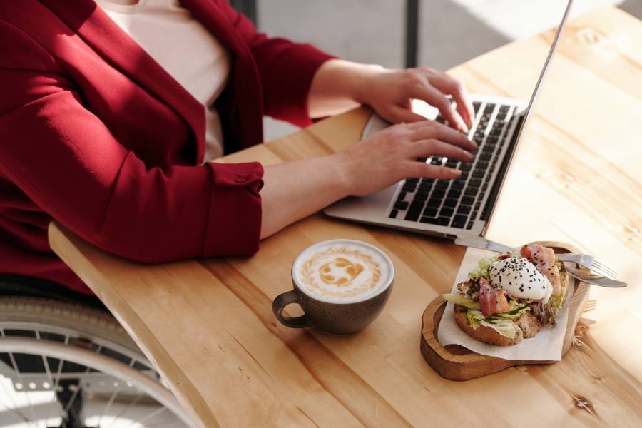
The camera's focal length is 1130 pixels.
quick q: the laptop keyboard at (471, 180) farther from cam than the parchment paper at (518, 351)?
yep

how far is the laptop keyboard at (471, 180) from the fork at (563, 256) in real life
No need to be exact. Use a full sentence.
Measured in 3D, the distance from the fork at (563, 256) to the laptop keyboard at (471, 180) is 18 cm.

I need to know: is the fork at (563, 256) over 200 cm from the camera?
nope

Is it more than 190 cm from the camera to the ceramic mug at (337, 286)?
nope

Could you estimate how far the spot at (175, 46) is from the camera? No need to be exact. Use a full sentence.
The range from the camera to the spot at (175, 46) is 142 cm.

What's the distance to the spot at (571, 327) from the camera position? No need to be exact. Use a full sentence.
The spot at (571, 327) sits 110 cm from the camera.

I need to know: is the poached egg at (520, 279) nearer the camera than the spot at (168, 85) is?
yep

92 cm: is the blazer cuff at (234, 209) farther than that from the camera?
yep

